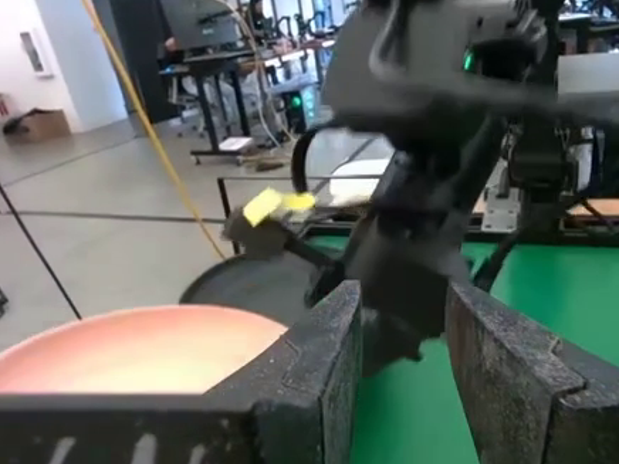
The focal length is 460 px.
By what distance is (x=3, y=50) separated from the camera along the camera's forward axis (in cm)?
586.3

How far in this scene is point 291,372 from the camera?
6.5 cm

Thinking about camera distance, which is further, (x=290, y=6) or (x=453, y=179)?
(x=290, y=6)

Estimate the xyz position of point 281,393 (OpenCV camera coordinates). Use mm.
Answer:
(-3, 21, 59)

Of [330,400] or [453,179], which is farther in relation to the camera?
[453,179]

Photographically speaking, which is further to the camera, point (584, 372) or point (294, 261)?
point (294, 261)

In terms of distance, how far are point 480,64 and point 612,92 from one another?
72.4 centimetres

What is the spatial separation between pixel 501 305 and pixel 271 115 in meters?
4.548

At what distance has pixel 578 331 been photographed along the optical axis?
0.465 meters

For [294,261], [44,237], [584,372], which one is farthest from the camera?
[44,237]

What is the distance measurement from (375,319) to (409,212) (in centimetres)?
6.6

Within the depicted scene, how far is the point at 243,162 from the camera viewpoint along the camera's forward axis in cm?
407.0

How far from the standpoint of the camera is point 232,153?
4.189 m

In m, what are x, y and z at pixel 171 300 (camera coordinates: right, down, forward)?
(-0.676, 0.337, 2.369)

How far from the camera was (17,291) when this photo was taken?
2.776 m

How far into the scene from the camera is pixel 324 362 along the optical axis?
0.067 meters

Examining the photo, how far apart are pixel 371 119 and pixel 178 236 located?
2967 mm

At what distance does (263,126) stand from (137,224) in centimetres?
179.8

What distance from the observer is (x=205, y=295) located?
0.478 meters

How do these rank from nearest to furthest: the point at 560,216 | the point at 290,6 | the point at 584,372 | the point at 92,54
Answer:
the point at 584,372 < the point at 560,216 < the point at 290,6 < the point at 92,54

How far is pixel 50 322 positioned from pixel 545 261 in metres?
2.432

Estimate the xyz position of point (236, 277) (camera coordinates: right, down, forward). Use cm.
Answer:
(-7.6, 4.8, 50.1)

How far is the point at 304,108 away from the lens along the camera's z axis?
4717mm
